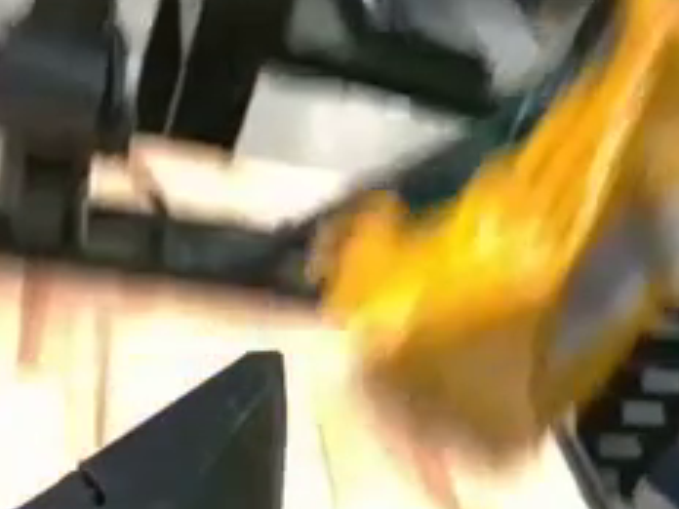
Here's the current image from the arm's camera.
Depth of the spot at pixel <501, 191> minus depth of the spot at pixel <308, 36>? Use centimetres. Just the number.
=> -91.9
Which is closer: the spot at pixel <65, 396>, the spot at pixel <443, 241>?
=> spot at pixel <443, 241>
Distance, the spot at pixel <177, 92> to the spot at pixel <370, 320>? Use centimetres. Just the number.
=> 100.4
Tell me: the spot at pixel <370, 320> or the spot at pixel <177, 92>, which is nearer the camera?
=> spot at pixel <370, 320>
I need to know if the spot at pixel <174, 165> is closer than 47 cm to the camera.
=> No
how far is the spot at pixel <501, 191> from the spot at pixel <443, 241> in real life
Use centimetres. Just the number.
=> 0.8
